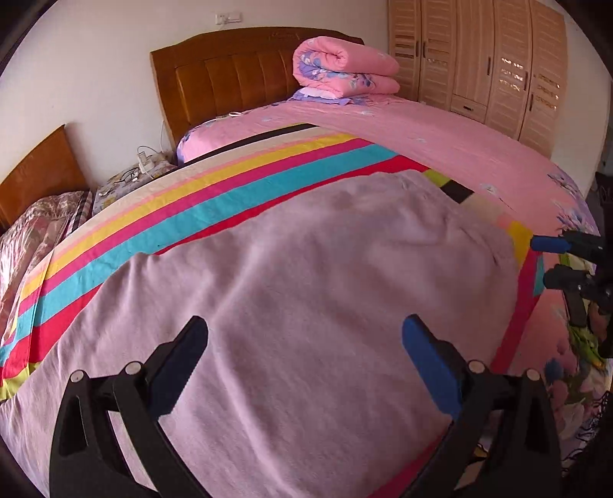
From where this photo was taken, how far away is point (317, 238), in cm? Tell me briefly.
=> From where the picture was taken, point (317, 238) is about 19.1 centimeters away.
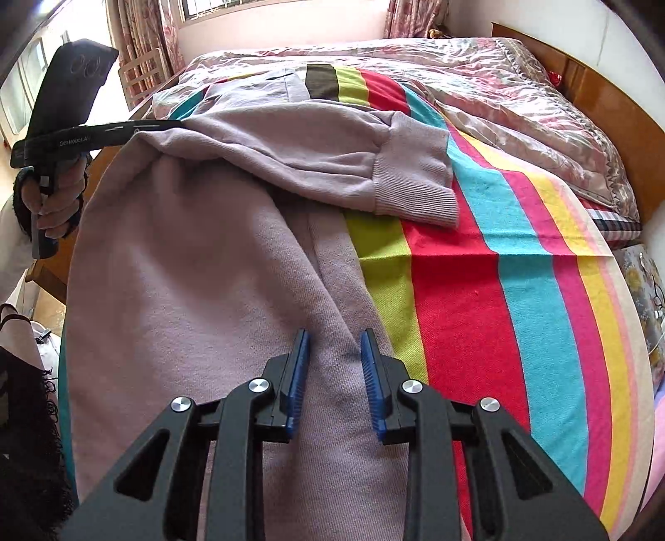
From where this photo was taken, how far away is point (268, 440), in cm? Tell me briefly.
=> From where the picture was taken, point (268, 440) is about 6.4 centimeters away.
